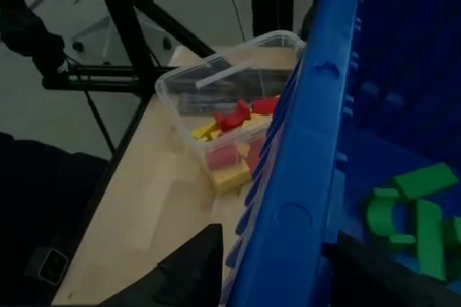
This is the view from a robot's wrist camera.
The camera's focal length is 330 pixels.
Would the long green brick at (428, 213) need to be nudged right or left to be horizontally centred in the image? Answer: Left
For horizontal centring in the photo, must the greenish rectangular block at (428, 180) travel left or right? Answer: Left
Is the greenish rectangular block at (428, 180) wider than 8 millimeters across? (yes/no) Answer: Yes
